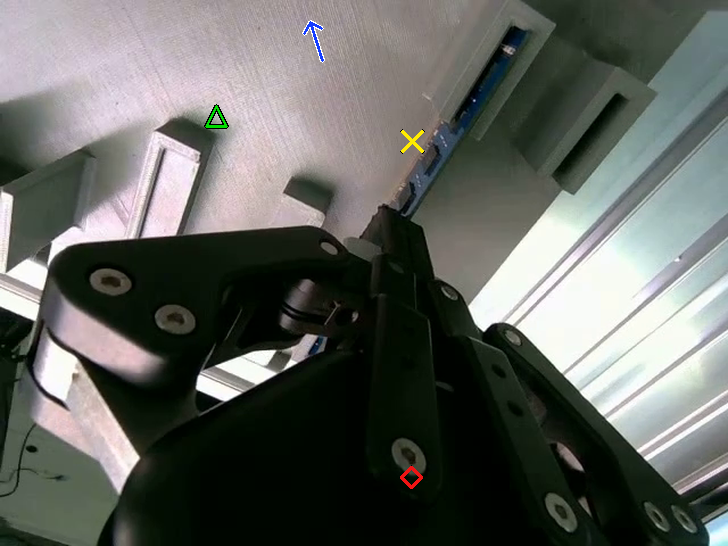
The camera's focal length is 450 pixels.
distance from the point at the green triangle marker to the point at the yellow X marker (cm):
7
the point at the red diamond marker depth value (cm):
6
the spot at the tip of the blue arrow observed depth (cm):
14
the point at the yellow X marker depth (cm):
16
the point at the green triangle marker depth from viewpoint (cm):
16
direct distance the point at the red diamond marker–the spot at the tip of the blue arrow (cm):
13
